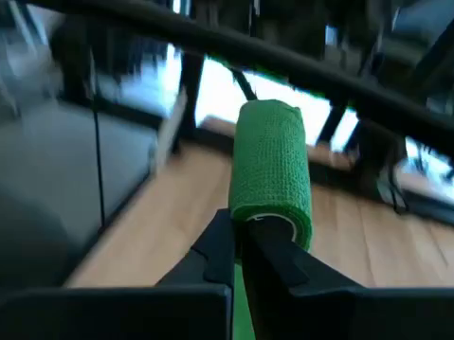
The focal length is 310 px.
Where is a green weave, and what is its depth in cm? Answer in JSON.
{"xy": [270, 189], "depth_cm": 10.1}
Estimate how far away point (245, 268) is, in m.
0.090
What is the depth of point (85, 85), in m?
0.633
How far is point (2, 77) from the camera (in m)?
2.122
